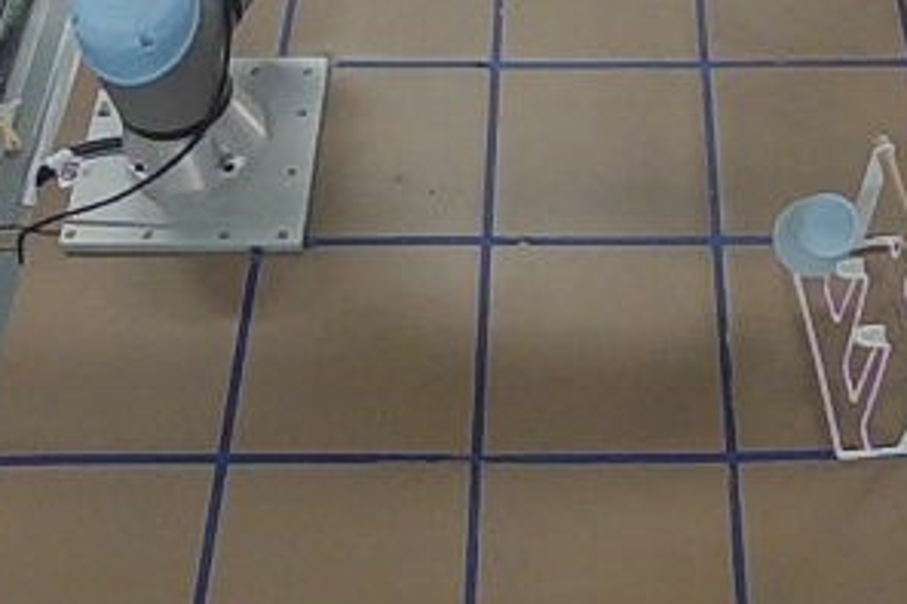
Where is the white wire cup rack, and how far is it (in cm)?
(893, 360), 111.1 cm
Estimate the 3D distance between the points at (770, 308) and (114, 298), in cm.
66.5
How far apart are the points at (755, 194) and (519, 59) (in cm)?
32.1
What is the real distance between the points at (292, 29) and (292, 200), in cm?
25.1
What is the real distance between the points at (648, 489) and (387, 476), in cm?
24.3
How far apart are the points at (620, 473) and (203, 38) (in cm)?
56.6
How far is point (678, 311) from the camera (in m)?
1.139
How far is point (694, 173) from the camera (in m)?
1.220
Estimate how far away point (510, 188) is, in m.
1.212
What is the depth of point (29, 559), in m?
1.015
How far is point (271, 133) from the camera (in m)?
1.211
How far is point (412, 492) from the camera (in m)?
1.045
